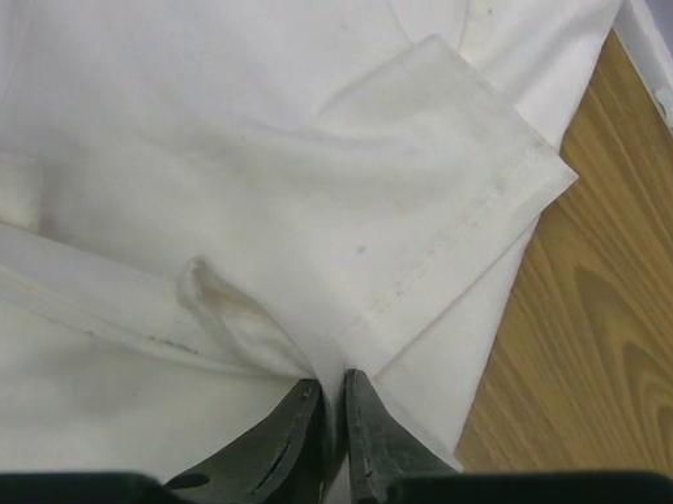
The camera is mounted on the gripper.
Q: How much reach is still needed along the approach axis to get level with the white cloth located at [338, 182] in inches? Format: JSON
A: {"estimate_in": 2.5}
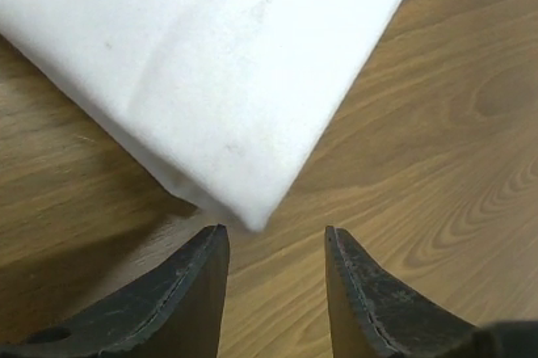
Q: How much reach is still needed along the approach axis to get level with the white cloth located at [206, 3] in inches? Format: JSON
A: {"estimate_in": 1.8}
